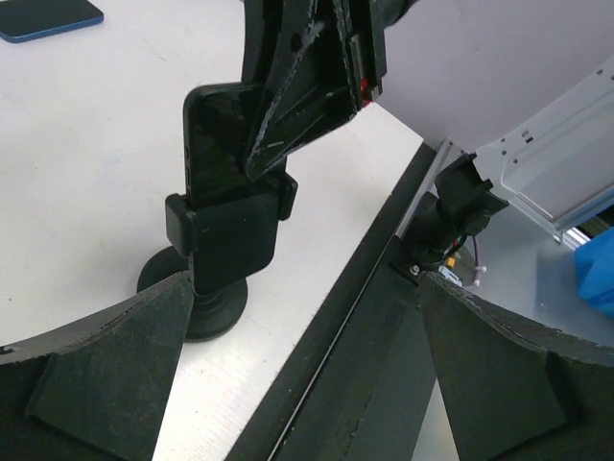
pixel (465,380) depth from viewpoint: 10 cm
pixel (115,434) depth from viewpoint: 9 cm
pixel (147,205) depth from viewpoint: 43 cm
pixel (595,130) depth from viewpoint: 40 cm
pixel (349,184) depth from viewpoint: 60 cm
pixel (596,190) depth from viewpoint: 72 cm
